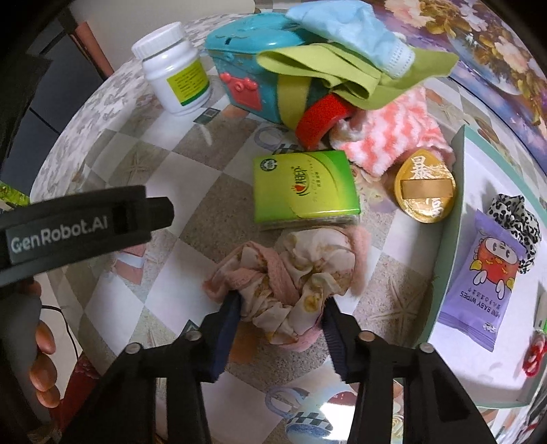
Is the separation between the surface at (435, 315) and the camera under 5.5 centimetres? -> Nope.
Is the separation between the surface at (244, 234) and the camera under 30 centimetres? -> Yep.
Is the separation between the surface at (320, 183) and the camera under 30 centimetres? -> Yep.
